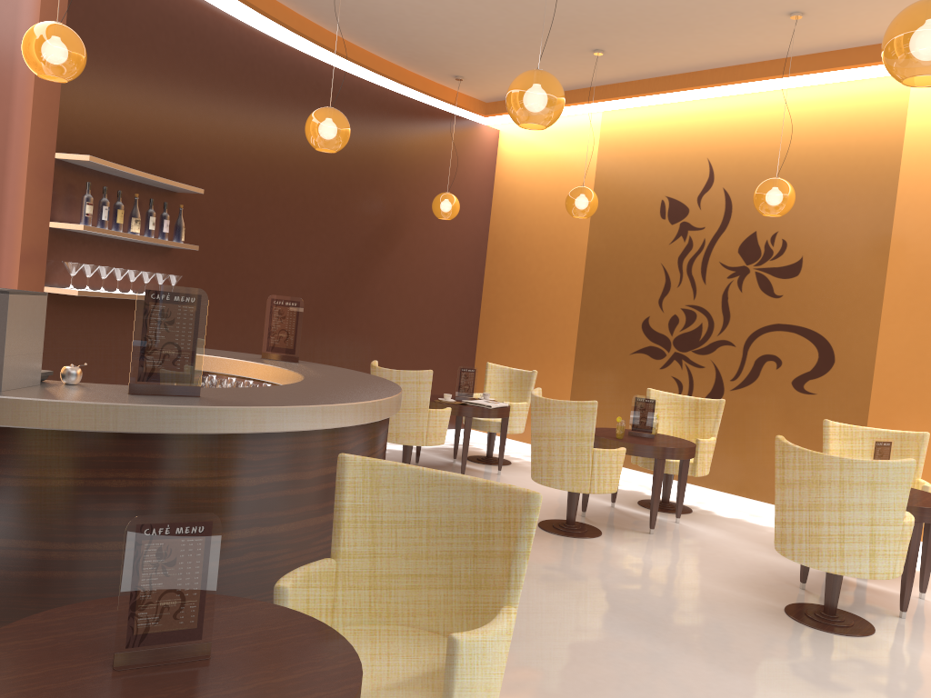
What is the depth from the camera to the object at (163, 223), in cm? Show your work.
Edges: (166, 202), (163, 240)
True size parallel to the image plane ≈ 29.2 cm
Size in the image = √((166 − 163)² + (240 − 202)²) = 38 px
Focal length ≈ 810 px
Distance = focal length × true size / size in the image = 810 × 29.2 / 38 = 622.4 cm
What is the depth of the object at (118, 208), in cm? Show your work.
Edges: (120, 190), (117, 231)
True size parallel to the image plane ≈ 28.6 cm
Size in the image = √((120 − 117)² + (231 − 190)²) = 41 px
Distance = focal length × true size / size in the image = 810 × 28.6 / 41 = 565.0 cm
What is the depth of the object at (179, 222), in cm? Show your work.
Edges: (183, 205), (177, 242)
True size parallel to the image plane ≈ 29.0 cm
Size in the image = √((183 − 177)² + (242 − 205)²) = 37 px
Distance = focal length × true size / size in the image = 810 × 29.0 / 37 = 634.9 cm
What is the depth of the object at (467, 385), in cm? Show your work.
Edges: (467, 367), (464, 398)
True size parallel to the image plane ≈ 29.7 cm
Size in the image = √((467 − 464)² + (398 − 367)²) = 31 px
Distance = focal length × true size / size in the image = 810 × 29.7 / 31 = 776.0 cm
